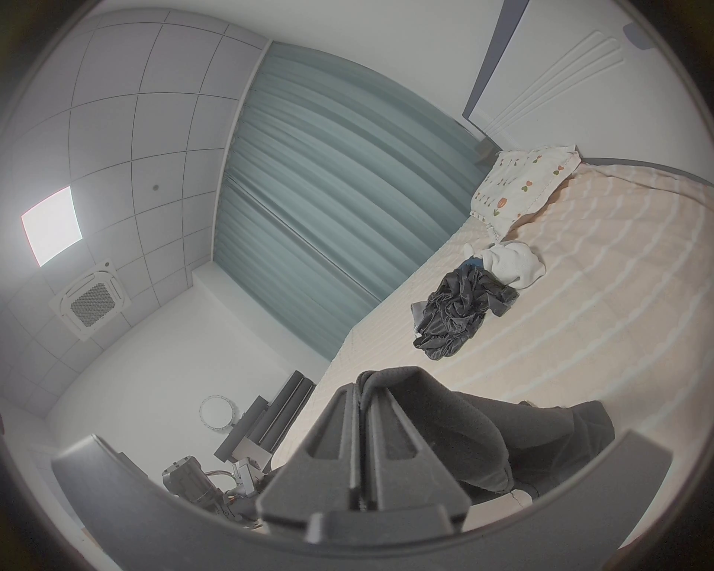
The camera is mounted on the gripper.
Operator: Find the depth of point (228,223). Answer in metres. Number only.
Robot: 2.39
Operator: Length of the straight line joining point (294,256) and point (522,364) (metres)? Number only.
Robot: 2.28
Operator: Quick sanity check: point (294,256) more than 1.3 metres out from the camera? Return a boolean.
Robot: True
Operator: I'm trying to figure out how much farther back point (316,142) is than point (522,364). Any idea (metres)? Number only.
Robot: 1.21
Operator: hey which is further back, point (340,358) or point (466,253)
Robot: point (340,358)
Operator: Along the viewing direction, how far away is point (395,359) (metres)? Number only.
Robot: 0.75
